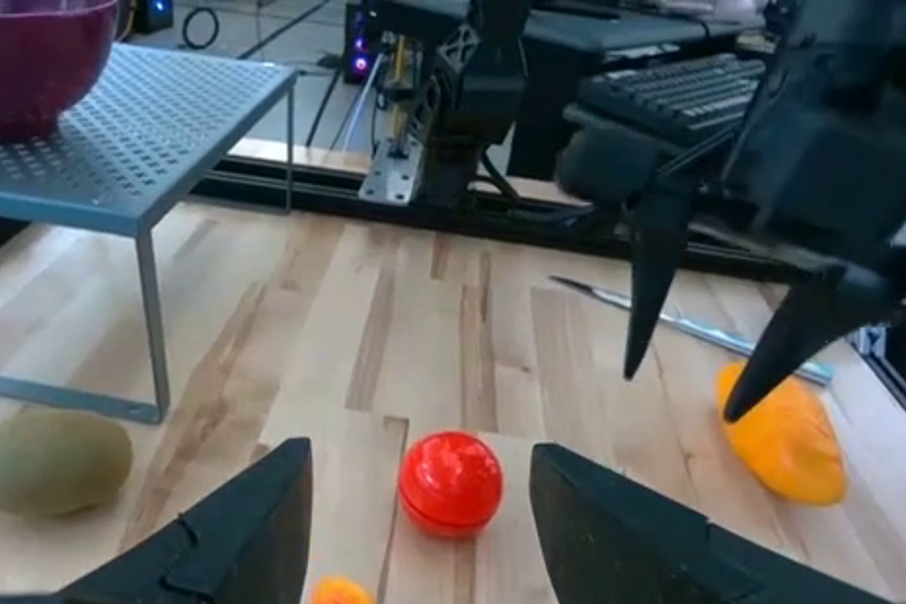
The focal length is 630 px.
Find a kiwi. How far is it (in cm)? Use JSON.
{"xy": [51, 468], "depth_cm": 29.5}
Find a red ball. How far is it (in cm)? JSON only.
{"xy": [449, 474], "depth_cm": 31.7}
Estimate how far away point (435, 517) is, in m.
0.314
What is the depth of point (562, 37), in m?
0.793
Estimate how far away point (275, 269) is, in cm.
53.8
